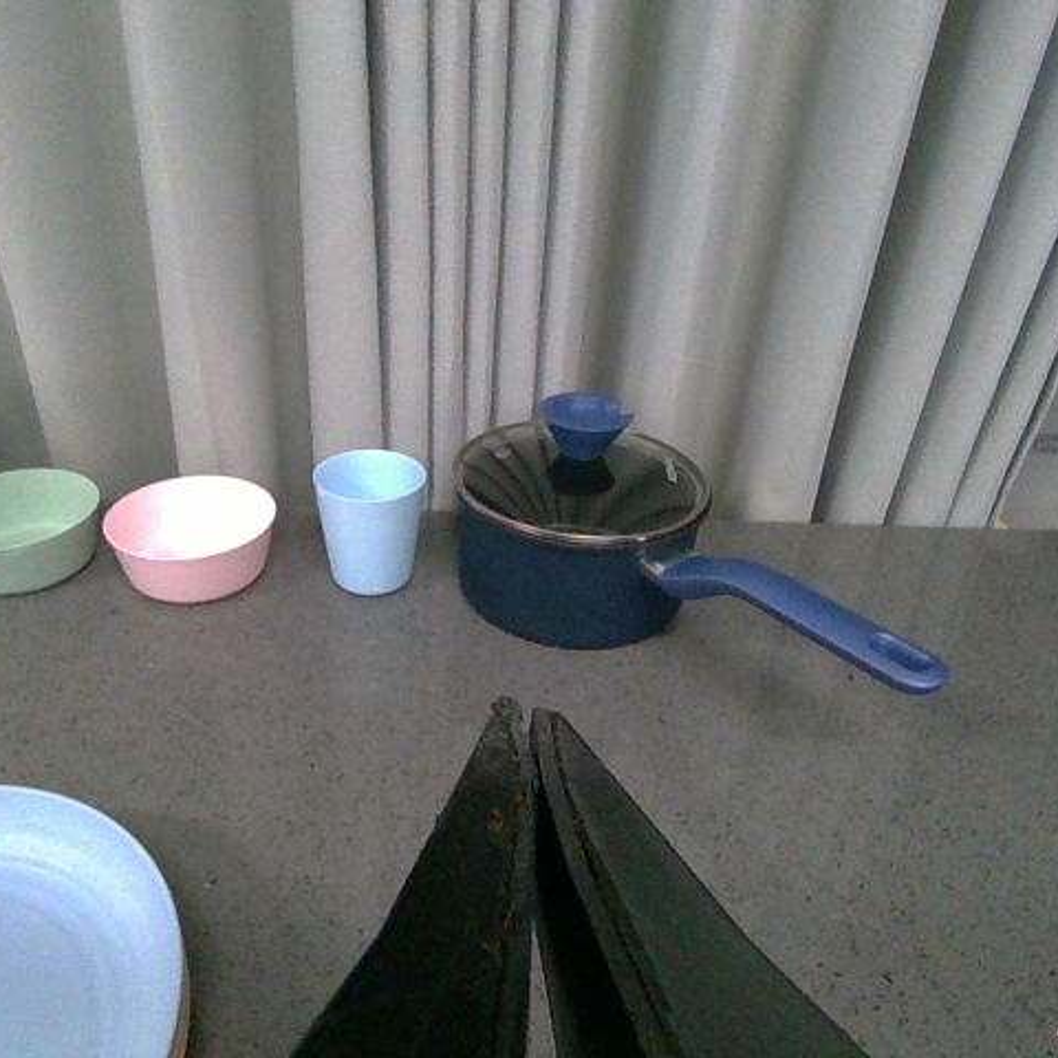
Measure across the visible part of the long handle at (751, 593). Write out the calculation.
Physical size ≈ 17.6 cm
Edge pixels: (644, 550), (948, 674)
Apparent size = √((948 - 644)² + (674 - 550)²) = 328 px
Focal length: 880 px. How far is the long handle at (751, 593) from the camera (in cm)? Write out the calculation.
Depth = focal length × physical size / apparent size = 880 × 17.6 / 328 = 47.2 cm
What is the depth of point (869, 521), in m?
0.710
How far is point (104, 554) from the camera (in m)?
0.644
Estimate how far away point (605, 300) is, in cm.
64.9
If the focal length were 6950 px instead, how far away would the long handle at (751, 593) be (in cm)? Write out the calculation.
Depth = focal length × physical size / apparent size = 6950 × 17.6 / 328 = 372.9 cm
